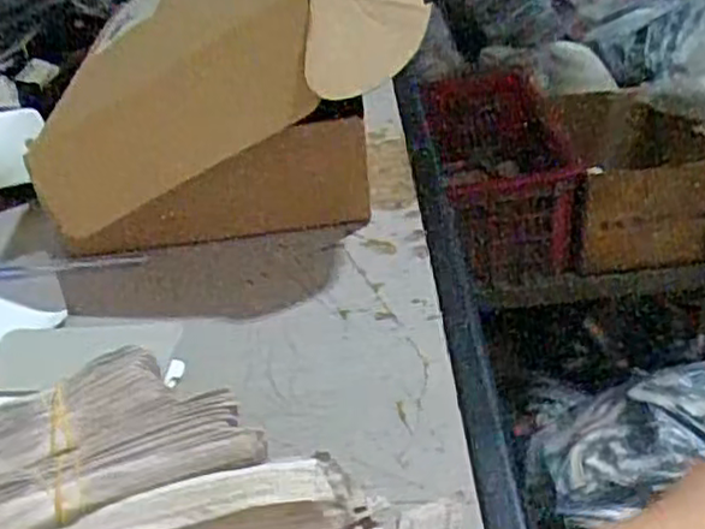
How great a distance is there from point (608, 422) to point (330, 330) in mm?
730

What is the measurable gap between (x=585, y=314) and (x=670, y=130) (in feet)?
0.970

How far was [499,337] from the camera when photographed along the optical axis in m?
1.273

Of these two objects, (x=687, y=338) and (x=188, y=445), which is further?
(x=687, y=338)

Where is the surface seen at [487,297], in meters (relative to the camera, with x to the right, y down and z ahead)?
(0.203, 0.051, 1.233)

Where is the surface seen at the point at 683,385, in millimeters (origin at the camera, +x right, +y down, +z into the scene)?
(438, 161, 1082)

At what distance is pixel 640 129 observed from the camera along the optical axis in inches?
45.70

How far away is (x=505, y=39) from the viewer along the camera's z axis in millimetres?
2061

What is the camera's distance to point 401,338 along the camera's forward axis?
1.411 ft

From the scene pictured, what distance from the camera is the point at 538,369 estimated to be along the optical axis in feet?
4.291

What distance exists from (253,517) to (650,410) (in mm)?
872

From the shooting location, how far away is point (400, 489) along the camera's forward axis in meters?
0.340

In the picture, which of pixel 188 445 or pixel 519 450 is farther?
pixel 519 450

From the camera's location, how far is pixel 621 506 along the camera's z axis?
986mm

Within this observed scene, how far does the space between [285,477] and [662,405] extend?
2.880ft

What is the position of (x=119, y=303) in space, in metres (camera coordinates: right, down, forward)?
(-0.152, 0.026, 0.529)

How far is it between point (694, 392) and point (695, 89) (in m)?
0.424

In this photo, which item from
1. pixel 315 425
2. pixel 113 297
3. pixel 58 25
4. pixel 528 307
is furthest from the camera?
pixel 528 307

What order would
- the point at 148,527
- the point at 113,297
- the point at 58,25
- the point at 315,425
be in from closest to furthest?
the point at 148,527 < the point at 315,425 < the point at 113,297 < the point at 58,25

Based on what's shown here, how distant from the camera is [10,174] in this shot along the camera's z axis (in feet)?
1.952

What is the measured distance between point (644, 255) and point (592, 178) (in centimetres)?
17.1

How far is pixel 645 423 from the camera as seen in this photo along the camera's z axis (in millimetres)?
1046

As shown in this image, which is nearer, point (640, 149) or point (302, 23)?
point (302, 23)
